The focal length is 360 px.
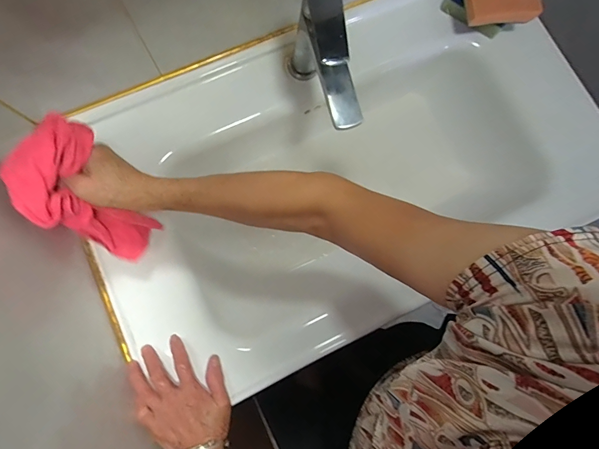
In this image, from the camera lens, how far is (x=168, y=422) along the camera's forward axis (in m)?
0.45

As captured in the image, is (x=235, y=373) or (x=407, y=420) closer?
(x=407, y=420)

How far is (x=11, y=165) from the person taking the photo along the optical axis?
1.023 feet

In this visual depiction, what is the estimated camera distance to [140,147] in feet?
1.74

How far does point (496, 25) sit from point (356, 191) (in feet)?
1.46

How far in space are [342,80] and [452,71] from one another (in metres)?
0.32

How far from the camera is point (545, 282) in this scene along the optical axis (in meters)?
0.21

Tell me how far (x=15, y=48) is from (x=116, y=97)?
0.429 ft

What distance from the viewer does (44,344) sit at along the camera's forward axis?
343 millimetres

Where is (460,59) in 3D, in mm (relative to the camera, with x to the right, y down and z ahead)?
(278, -288, 619)

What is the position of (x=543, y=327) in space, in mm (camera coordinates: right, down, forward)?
(130, 54, 204)

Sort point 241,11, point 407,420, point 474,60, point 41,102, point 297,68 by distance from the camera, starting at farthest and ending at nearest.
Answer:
point 474,60, point 297,68, point 241,11, point 41,102, point 407,420

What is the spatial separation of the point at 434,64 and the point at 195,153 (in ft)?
1.49

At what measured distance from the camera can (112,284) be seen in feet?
1.60

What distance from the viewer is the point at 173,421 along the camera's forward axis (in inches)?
17.71

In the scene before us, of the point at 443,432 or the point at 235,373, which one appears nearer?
the point at 443,432

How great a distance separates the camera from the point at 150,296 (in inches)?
19.77

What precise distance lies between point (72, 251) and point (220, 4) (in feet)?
1.30

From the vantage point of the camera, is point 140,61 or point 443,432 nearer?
point 443,432

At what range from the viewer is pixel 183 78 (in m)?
0.53

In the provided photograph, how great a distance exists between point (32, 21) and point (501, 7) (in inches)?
24.65

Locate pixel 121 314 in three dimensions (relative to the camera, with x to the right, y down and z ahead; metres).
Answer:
(-0.247, 0.124, 0.486)

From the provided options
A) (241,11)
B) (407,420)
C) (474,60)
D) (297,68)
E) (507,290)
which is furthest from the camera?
(474,60)
